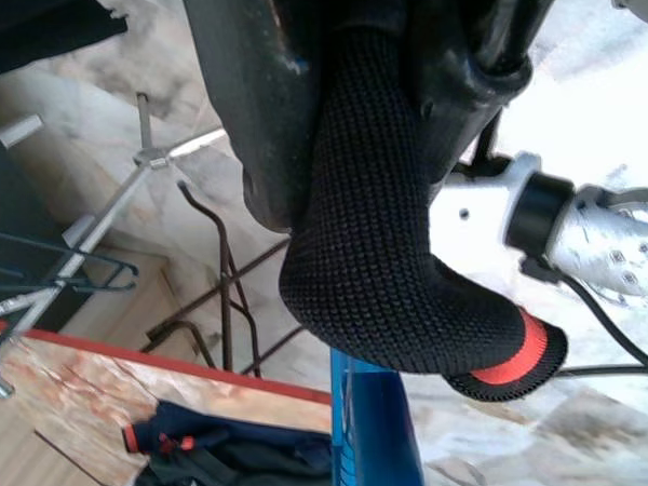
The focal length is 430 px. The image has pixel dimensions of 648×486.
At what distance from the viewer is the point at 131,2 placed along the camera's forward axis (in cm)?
98.9

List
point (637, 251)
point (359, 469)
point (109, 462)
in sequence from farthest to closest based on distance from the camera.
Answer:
point (109, 462) > point (637, 251) > point (359, 469)

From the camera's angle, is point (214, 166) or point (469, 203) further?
point (214, 166)

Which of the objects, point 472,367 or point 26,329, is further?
point 26,329

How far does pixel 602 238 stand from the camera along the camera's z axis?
22.1 cm

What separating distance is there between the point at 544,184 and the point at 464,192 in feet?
0.143

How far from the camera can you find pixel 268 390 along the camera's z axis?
0.610 m

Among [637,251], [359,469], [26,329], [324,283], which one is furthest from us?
[26,329]

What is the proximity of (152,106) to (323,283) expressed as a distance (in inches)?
48.28

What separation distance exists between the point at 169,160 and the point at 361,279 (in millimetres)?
921

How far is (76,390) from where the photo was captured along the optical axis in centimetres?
76.2

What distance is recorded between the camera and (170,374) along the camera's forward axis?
646 millimetres

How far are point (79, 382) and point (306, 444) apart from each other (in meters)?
0.404

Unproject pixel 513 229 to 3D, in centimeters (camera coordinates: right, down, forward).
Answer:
(10.8, -0.8, 24.7)

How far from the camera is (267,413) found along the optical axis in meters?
0.647

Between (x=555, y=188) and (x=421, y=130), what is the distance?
20.8 centimetres

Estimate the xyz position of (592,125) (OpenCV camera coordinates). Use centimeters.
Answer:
(55.0, -24.0, 88.2)

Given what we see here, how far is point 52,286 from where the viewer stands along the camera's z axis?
2.169 ft

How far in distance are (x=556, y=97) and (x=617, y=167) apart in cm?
20.9

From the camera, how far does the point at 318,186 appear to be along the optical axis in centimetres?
6.0

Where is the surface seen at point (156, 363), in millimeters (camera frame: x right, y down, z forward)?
(-253, 181, 648)

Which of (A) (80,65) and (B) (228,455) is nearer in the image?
(B) (228,455)

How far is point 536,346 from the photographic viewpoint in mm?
75
